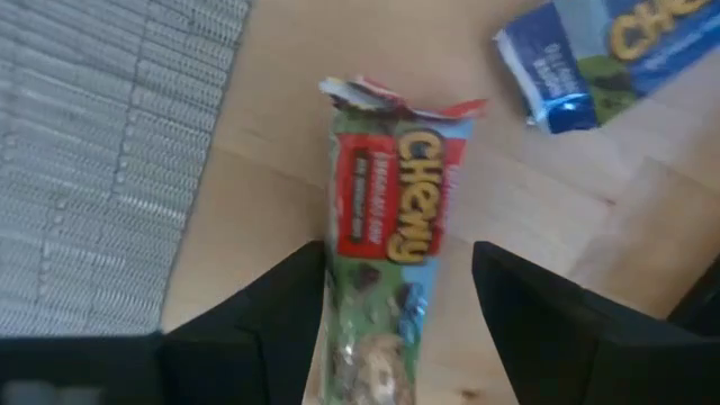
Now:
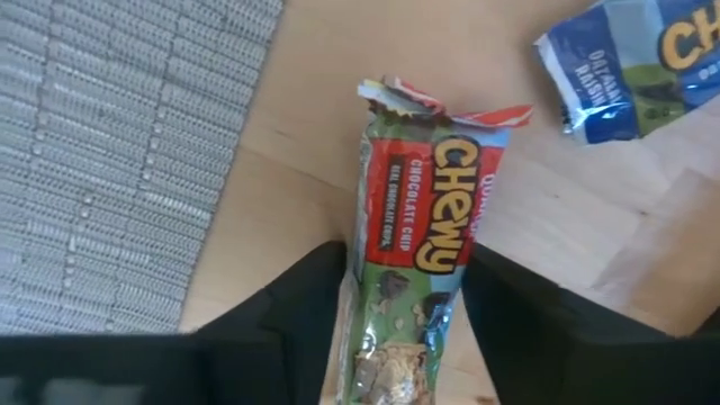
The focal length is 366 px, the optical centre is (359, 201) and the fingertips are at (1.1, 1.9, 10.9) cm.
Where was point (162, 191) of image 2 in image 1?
[136, 194]
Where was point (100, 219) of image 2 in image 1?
[74, 224]
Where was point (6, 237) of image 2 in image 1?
out of view
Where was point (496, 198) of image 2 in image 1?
[467, 191]
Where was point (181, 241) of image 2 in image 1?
[157, 243]
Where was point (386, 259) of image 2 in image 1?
[357, 251]
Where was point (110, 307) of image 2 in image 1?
[88, 313]
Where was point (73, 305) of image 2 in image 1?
[49, 312]
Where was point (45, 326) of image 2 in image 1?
[19, 334]
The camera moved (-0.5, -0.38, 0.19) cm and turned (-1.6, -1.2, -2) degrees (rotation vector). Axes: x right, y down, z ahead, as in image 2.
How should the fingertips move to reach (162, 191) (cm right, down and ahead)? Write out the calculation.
Match in image 1: (136, 194)
Lens distortion: small
Without the rotation = (136, 194) rotated by (1.6, 1.2, 2) degrees = (147, 176)
Shift in x = 147 - 162 = -15 px
Pixels from centre = 147 - 359 = -212 px
Depth = (focal length × move right - pixels from centre × move ahead) / shift = (366 × (-0.5) - (-212) × 0.19) / (-15) = (-183 - (-40.28)) / (-15) = -142.72 / (-15) = 9.5 cm
Right of the camera = (x - centre x) × depth / focal length = (162 - 359) × 9.5 / 366 = -5.1 cm
Down from the camera = (y - centre y) × depth / focal length = (191 - 201) × 9.5 / 366 = -0.3 cm
Offset = (right, down, depth) - fingertips = (-5.1, -0.3, 9.5) - (1.1, 1.9, 10.9) = (-6.2, -2.2, -1.4) cm
Between the fingers? no
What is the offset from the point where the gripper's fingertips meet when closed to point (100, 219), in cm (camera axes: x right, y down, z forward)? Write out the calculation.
Match in image 1: (74, 224)
Lens distortion: small
Without the rotation = (74, 224) rotated by (1.6, 1.2, 2) degrees = (86, 204)
Shift in y = 204 - 219 = -15 px
Pixels from centre = 204 - 201 = 3 px
Depth = (focal length × move down - pixels from centre × move ahead) / shift = (366 × (-0.38) - 3 × 0.19) / (-15) = (-139.08 - 0.57) / (-15) = -139.65 / (-15) = 9.3 cm
Right of the camera = (x - centre x) × depth / focal length = (100 - 359) × 9.3 / 366 = -6.6 cm
Down from the camera = (y - centre y) × depth / focal length = (219 - 201) × 9.3 / 366 = 0.5 cm
Offset = (right, down, depth) - fingertips = (-6.6, 0.5, 9.3) - (1.1, 1.9, 10.9) = (-7.7, -1.4, -1.6) cm
Between the fingers? no
